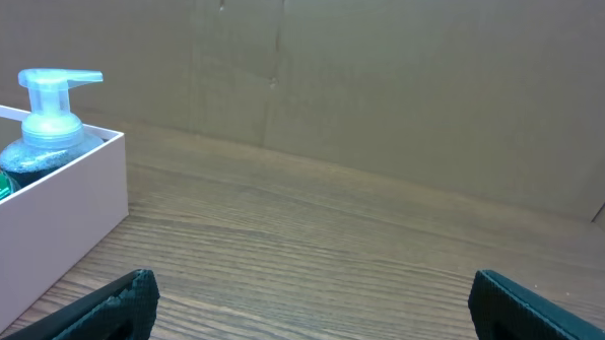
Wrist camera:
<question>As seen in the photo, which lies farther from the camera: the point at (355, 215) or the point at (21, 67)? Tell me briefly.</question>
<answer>That would be the point at (21, 67).</answer>
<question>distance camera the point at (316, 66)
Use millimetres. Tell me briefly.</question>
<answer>It's 560 mm away.</answer>
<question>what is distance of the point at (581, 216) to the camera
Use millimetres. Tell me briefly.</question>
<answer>Around 625 mm.</answer>
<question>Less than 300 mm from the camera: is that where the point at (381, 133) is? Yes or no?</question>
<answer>no</answer>
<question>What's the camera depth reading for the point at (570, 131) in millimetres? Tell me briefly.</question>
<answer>Close to 558 mm.</answer>
